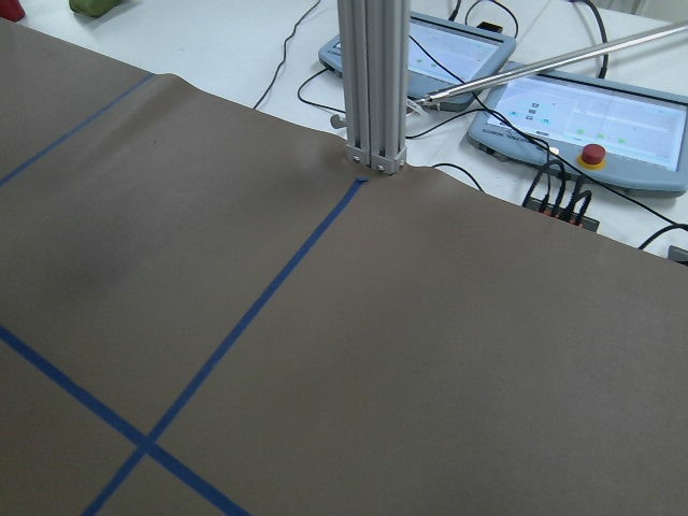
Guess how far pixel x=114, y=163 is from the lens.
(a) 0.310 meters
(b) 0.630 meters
b
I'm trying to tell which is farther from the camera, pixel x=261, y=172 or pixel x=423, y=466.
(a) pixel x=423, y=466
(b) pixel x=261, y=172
b
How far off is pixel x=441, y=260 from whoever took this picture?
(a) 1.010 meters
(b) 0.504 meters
b
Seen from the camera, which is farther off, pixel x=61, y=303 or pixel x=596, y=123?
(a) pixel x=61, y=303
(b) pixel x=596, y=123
b
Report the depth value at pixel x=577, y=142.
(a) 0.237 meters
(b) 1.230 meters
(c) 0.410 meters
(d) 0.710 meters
d
